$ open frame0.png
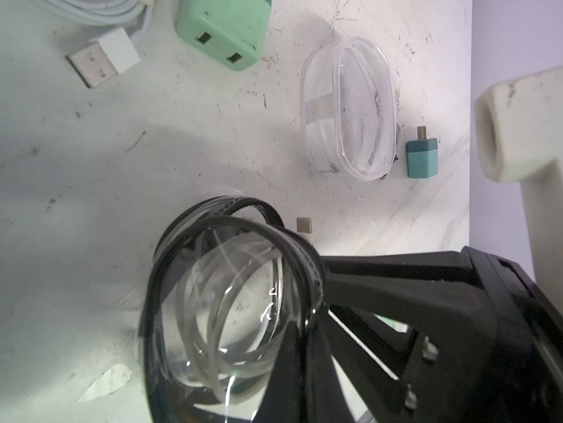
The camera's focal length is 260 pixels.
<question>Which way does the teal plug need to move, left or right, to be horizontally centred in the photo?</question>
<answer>left</answer>
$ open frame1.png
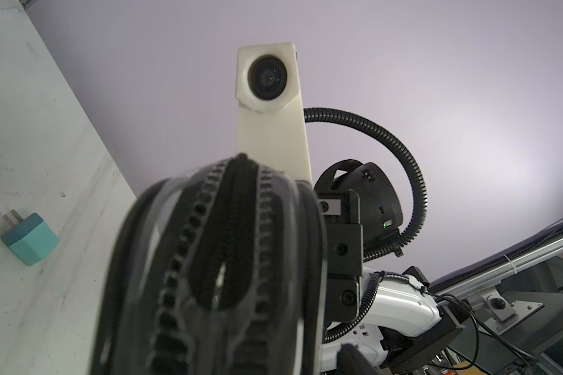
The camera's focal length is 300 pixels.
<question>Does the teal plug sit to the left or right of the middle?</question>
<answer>left</answer>
